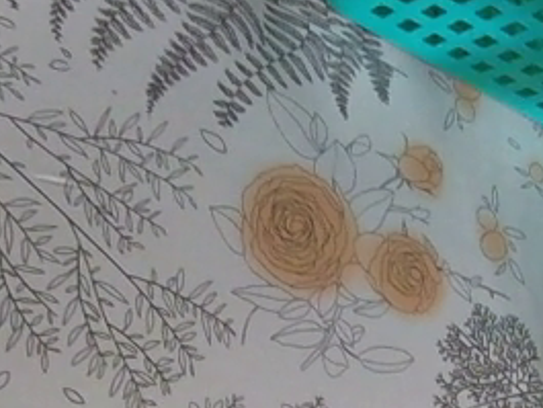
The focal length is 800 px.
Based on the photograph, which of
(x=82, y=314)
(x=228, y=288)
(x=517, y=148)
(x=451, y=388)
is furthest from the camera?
(x=517, y=148)

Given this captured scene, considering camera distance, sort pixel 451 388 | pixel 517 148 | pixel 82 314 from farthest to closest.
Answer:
1. pixel 517 148
2. pixel 451 388
3. pixel 82 314

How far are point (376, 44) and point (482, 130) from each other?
2.04 inches

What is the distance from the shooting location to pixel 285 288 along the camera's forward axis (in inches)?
9.23

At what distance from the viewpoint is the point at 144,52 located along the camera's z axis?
0.781 ft

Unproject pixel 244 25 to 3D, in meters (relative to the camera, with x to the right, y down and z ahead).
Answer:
(-0.008, -0.055, 0.258)

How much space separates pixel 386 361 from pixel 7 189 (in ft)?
0.392

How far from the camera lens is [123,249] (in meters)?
0.215

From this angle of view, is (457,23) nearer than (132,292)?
No

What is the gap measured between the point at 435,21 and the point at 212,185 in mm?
89

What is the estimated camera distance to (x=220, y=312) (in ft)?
0.729

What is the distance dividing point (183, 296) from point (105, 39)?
2.96 inches

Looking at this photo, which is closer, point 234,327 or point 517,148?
point 234,327

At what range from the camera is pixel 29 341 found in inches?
7.70

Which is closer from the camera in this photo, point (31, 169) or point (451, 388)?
point (31, 169)

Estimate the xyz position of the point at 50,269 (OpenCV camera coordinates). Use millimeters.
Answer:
(-55, 17, 204)

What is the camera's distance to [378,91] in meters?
0.277

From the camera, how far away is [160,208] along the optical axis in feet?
0.736

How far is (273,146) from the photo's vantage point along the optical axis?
249 millimetres

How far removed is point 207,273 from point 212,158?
35mm

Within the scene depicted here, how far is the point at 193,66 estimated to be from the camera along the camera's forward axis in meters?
0.244

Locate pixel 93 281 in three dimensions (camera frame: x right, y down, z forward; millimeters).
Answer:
(-45, 20, 208)

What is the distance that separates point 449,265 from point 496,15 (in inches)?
3.21
